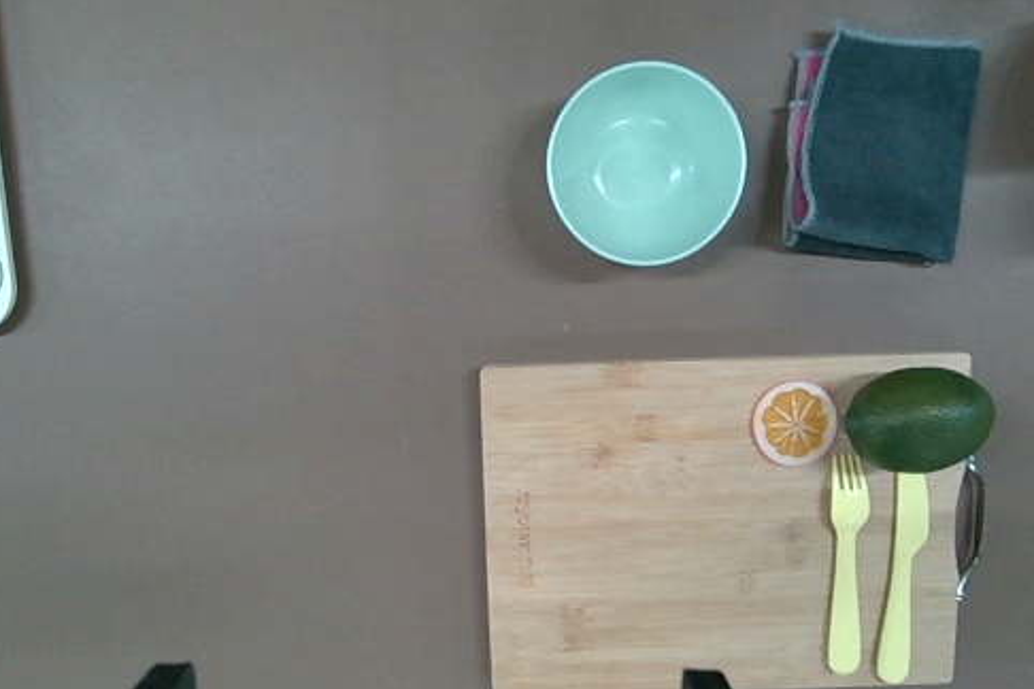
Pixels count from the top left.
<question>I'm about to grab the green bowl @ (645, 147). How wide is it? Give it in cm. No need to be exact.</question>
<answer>Around 12 centimeters.</answer>
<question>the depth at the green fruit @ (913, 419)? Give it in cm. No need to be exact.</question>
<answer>Around 50 centimeters.</answer>
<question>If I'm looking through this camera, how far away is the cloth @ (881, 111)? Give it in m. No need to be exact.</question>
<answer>Around 0.53 meters.</answer>
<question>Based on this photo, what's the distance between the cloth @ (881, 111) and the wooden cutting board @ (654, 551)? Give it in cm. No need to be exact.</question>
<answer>Around 33 centimeters.</answer>
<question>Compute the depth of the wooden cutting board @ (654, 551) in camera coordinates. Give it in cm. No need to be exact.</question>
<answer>Around 57 centimeters.</answer>
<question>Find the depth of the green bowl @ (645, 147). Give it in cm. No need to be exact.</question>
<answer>Around 53 centimeters.</answer>
